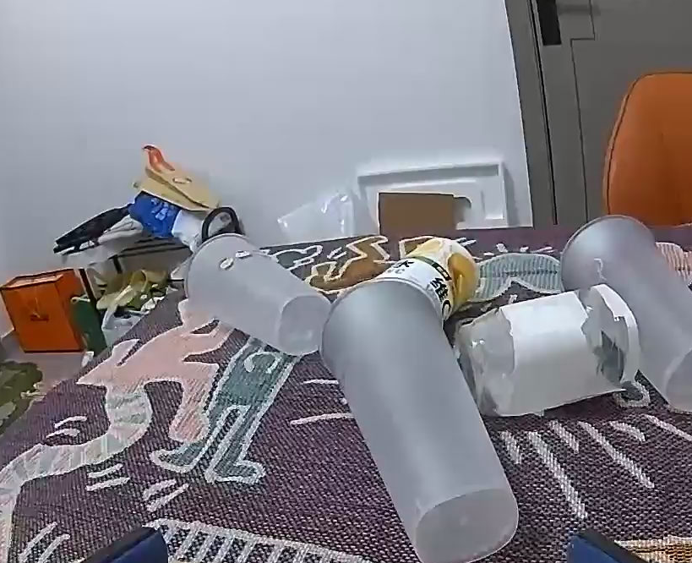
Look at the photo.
point (585, 267) range from camera - 42 cm
point (152, 200) z-depth - 205 cm
point (563, 5) distance from lens - 156 cm
